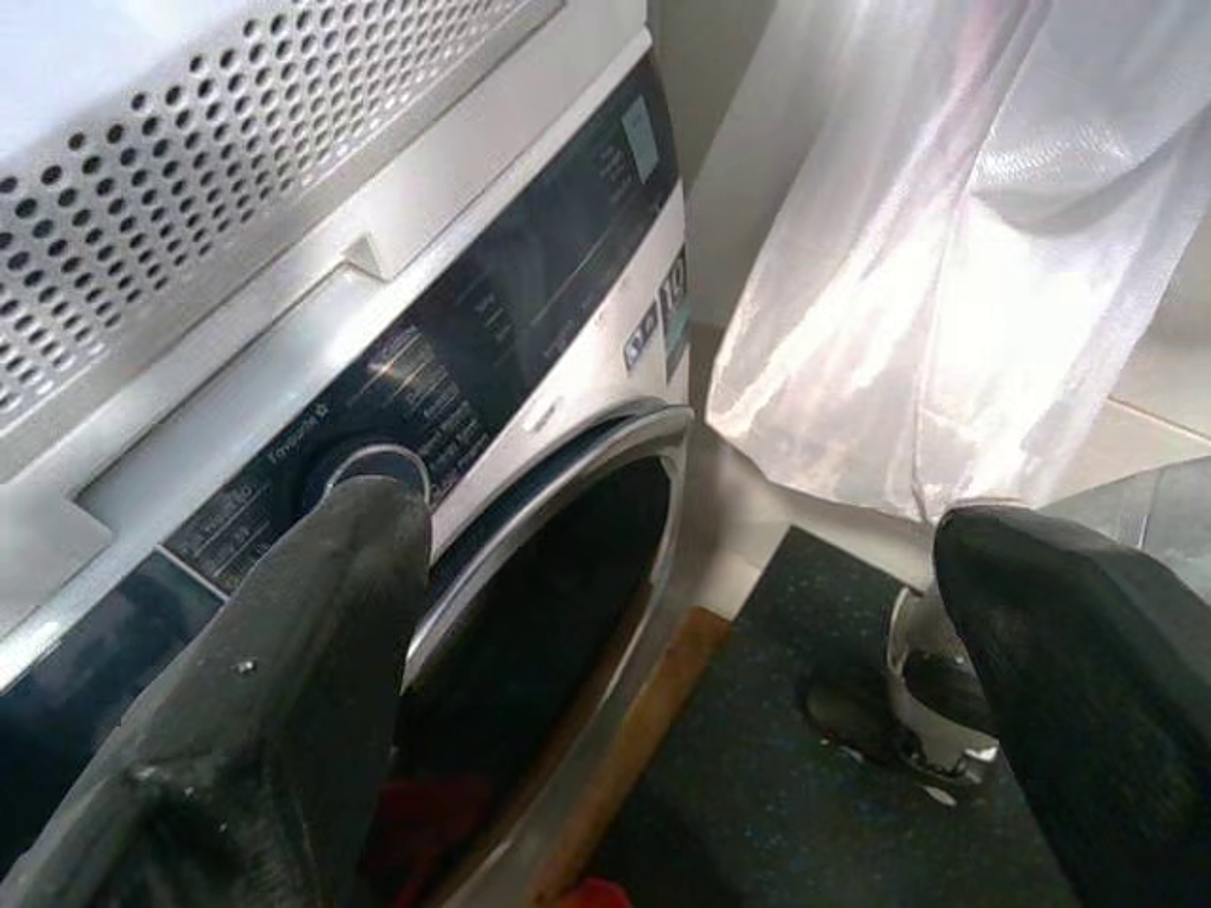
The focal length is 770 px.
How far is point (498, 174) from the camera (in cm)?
31.4
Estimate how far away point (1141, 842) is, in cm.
6.4
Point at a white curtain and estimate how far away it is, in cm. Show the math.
Pixel: (947, 248)
Edge pixels: (809, 150), (1150, 320)
Size in the image = sqrt((1150 - 809)**2 + (320 - 150)**2) = 381 px
Actual size ~ 20.1 cm
Distance = focal length * actual size / size in the image = 770 * 20.1 / 381 = 40.6 cm
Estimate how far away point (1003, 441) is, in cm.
48.4
